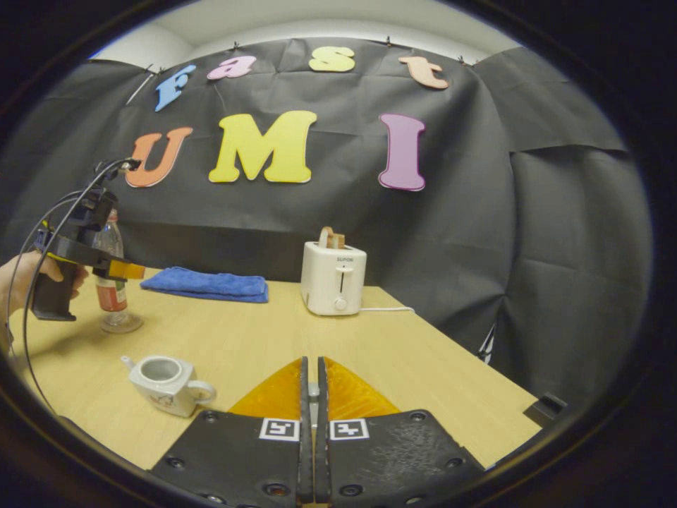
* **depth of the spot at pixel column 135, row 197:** 58.0 cm.
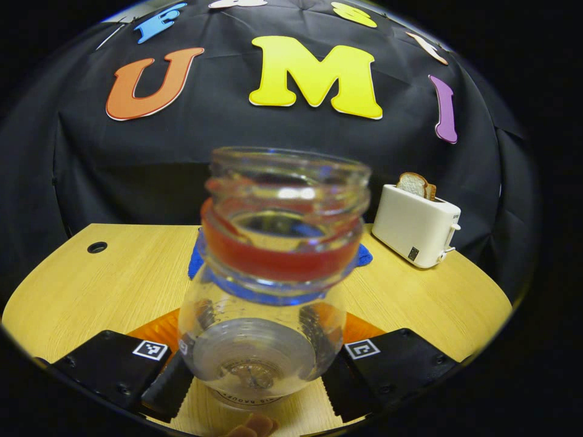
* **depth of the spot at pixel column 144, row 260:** 27.7 cm.
